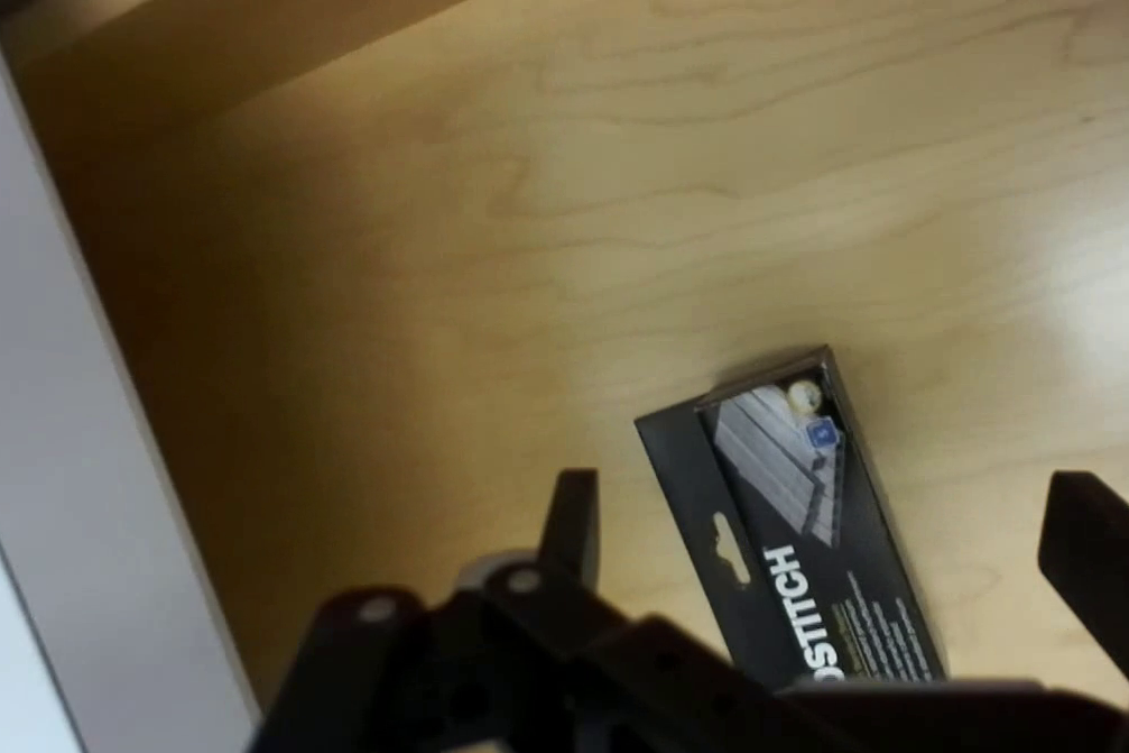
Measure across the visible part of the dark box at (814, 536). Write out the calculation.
Physical size ≈ 6.9 cm
Endpoints: (700, 578), (886, 511)
Apparent size = √((886 - 700)² + (578 - 511)²) = 198 px
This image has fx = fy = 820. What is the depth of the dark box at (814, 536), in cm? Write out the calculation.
Depth = focal length · physical size / apparent size = 820 · 6.9 / 198 = 28.6 cm
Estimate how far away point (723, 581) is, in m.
0.282
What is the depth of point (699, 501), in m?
0.277
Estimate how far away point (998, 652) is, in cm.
27.2
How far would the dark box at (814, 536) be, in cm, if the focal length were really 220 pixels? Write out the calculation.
Depth = focal length · physical size / apparent size = 220 · 6.9 / 198 = 7.7 cm
